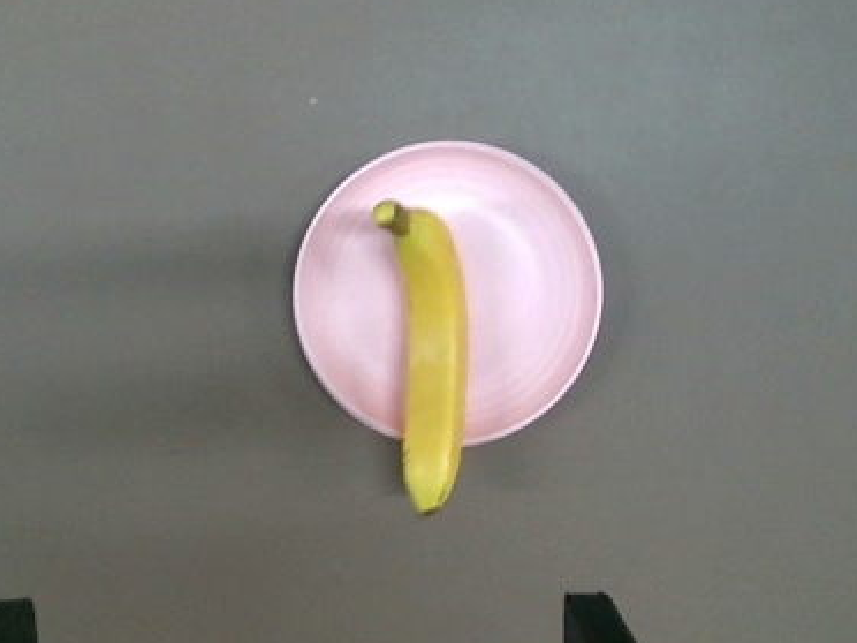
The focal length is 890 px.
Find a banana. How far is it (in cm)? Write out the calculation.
Pixel: (425, 240)
Edges: (414, 207), (447, 495)
Size in pixels = √((447 − 414)² + (495 − 207)²) = 290 px
True size ≈ 17.7 cm
Distance from the camera = focal length × true size / size in pixels = 890 × 17.7 / 290 = 54.3 cm
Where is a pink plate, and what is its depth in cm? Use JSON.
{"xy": [531, 263], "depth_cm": 57.7}
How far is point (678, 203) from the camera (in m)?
0.573
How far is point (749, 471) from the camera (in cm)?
59.2
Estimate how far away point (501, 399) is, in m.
0.587
